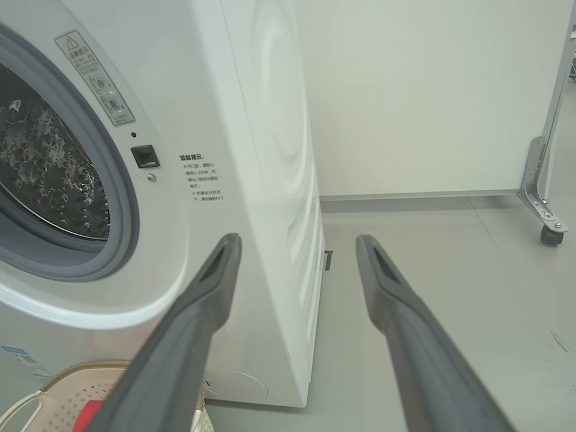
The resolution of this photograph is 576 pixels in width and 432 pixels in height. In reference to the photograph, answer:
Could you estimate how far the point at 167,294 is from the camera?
37.3cm

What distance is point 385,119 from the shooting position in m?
0.83

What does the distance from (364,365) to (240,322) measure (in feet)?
1.07

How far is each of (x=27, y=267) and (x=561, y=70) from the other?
3.808ft

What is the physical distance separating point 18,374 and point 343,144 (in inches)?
39.92

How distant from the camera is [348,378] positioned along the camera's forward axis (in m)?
0.54

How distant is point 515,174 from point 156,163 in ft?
3.16

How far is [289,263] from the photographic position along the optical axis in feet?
1.37

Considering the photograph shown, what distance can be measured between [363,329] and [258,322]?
1.160 feet

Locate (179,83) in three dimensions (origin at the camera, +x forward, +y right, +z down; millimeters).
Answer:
(227, -82, -100)

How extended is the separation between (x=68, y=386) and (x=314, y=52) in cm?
88.7

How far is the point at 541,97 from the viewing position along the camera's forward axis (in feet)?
2.44

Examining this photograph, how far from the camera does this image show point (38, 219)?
472 millimetres

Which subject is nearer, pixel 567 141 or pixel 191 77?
pixel 191 77

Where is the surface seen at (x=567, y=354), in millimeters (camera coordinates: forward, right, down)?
(513, 520, 258)

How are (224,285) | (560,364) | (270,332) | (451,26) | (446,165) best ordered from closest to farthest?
(224,285) < (270,332) < (560,364) < (451,26) < (446,165)

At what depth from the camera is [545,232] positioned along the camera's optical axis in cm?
75.5

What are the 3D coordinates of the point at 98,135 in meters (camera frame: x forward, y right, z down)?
(0.278, -0.179, -0.075)

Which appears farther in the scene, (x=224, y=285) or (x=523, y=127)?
(x=523, y=127)

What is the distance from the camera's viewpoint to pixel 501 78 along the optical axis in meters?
0.74

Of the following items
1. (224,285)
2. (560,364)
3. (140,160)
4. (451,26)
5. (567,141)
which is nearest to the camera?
(224,285)

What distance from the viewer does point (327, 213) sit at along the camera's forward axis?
1.07 meters

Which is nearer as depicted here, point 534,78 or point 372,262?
point 372,262
